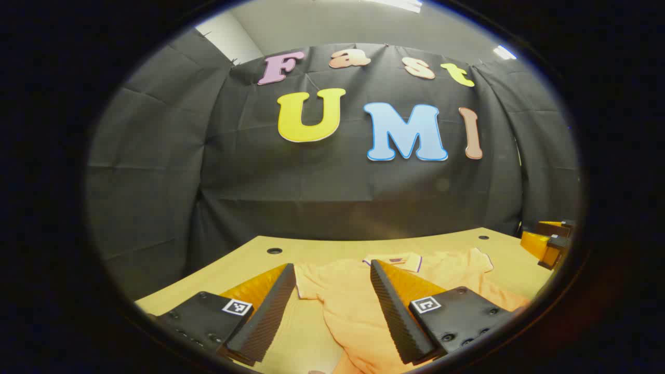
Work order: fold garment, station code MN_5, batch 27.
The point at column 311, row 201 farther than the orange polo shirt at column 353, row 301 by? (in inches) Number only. 17.8
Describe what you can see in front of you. A garment is spread out on a table, with your two gripper fingers reaching in from the bottom of the view. Behind the table hangs a dark fabric backdrop decorated with big cut-out letters. Part of another device is visible at the right edge.
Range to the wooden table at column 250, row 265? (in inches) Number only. 17.9
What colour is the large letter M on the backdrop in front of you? Light blue
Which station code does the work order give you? The station code is MN_5.
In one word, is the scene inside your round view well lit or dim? Well-lit
